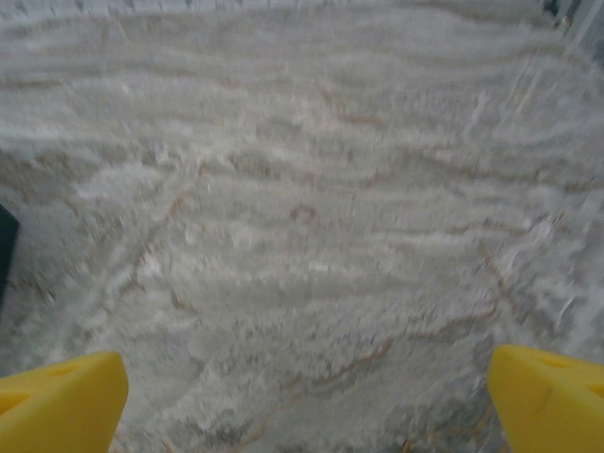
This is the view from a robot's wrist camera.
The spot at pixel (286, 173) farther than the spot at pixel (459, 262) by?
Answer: 0.04 meters
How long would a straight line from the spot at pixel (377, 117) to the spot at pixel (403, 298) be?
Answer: 0.14 meters
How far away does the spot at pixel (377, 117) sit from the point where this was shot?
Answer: 0.26 meters
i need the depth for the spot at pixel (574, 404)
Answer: 0.07 meters
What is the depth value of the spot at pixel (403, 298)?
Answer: 0.18 meters
